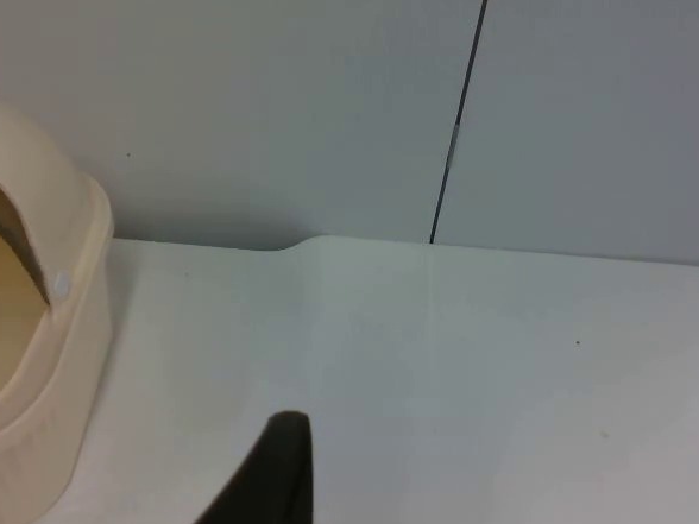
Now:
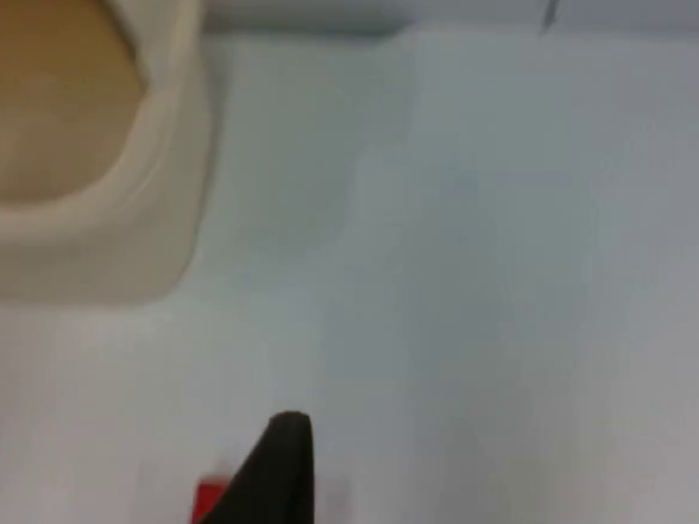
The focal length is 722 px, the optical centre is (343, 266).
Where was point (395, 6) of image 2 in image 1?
[293, 220]
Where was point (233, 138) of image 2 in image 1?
[135, 342]
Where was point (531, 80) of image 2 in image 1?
[416, 287]
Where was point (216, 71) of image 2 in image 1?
[123, 278]
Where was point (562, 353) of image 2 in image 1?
out of view
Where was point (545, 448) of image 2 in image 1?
out of view
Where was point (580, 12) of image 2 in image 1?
[456, 228]
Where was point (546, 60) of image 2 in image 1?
[428, 269]
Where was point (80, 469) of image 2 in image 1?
out of view
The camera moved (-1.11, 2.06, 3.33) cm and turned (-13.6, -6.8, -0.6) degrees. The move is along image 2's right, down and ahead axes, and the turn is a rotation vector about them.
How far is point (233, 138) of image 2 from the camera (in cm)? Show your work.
Match in image 1: (135, 342)
Lens distortion: small
Without the rotation = (135, 342) rotated by (13.6, 6.8, 0.6) degrees = (225, 168)
Disparity in y = 168 - 138 = 30 px
Pixels from centre = 168 - 266 = -98 px
Depth = (focal length * move down - pixels from centre * move ahead) / disparity = (722 * 2.06 - (-98) * 3.33) / 30 = (1487.32 - (-326.34)) / 30 = 1813.66 / 30 = 60.5 cm
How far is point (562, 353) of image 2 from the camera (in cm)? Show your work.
Match in image 1: out of view, so can't triangulate
Depth ~ 48.8 cm
